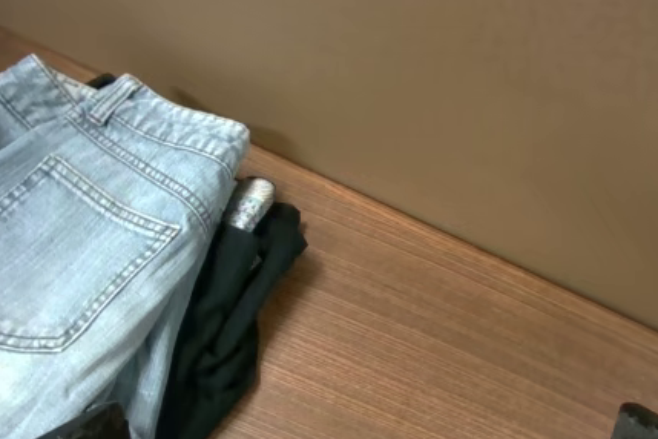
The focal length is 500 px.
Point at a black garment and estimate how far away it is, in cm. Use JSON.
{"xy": [215, 352], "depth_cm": 35.8}
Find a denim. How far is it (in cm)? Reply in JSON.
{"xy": [55, 198], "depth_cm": 36.5}
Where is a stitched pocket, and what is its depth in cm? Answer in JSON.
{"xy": [31, 269], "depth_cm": 33.9}
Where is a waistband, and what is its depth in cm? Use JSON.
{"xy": [34, 89], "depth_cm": 38.3}
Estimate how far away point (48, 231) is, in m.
0.354
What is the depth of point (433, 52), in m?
0.304
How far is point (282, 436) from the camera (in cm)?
36.8
